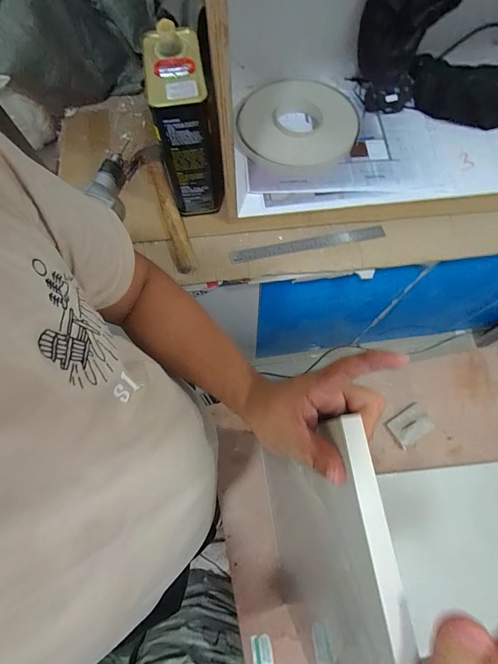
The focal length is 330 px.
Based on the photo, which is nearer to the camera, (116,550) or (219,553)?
(116,550)

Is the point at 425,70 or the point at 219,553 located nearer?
the point at 425,70

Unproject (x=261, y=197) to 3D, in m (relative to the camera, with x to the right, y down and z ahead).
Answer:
(0.026, -0.283, 0.696)

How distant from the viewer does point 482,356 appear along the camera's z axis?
926 millimetres

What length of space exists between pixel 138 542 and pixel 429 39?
1.14 meters

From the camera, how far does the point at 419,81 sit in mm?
790

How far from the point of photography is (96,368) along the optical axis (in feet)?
0.79

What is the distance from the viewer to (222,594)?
1.06m

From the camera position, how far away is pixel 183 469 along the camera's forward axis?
31.1cm

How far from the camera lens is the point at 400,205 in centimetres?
70.7

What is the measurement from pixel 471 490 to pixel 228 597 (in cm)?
79.4

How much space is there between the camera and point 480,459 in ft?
2.78

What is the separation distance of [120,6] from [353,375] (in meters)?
0.89

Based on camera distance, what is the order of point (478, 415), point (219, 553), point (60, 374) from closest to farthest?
point (60, 374) → point (478, 415) → point (219, 553)

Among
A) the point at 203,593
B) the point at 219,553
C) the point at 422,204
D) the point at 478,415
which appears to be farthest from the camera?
the point at 219,553

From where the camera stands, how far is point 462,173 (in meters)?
0.72

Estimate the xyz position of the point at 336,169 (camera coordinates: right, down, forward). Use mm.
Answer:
(186, -346, 706)

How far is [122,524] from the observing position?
0.803ft

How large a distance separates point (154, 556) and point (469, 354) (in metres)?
0.98

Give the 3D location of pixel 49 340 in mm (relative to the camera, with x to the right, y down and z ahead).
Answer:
(-129, 5, 213)

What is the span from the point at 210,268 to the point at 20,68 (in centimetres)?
56.4

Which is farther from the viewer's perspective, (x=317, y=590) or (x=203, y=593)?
(x=203, y=593)

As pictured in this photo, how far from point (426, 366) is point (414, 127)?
59.3cm
